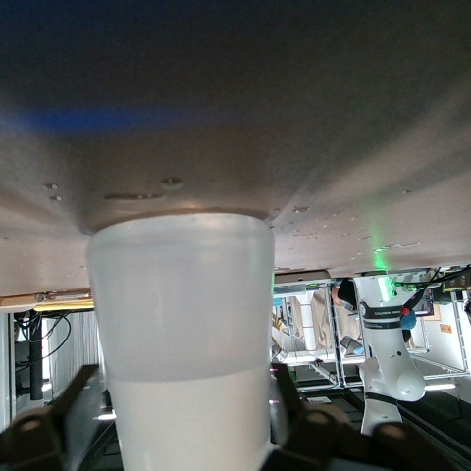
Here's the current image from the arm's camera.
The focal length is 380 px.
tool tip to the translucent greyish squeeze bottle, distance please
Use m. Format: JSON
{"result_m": 0.05}
